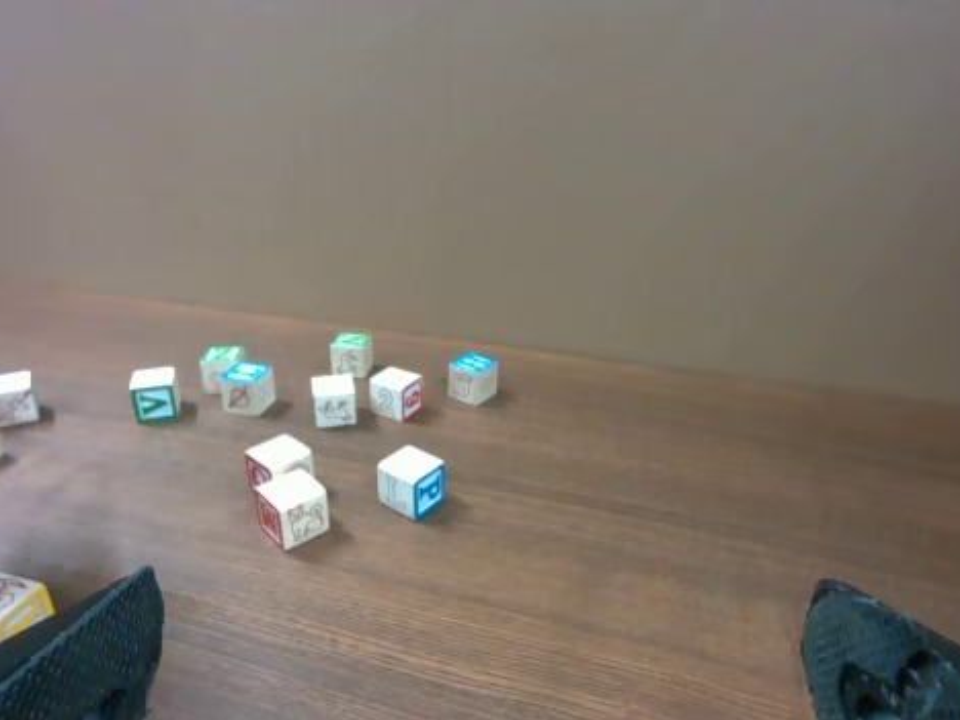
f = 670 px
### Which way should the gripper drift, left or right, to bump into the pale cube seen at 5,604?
left

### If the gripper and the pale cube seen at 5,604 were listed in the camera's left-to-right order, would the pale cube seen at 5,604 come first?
yes

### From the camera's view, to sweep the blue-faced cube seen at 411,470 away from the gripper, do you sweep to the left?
yes

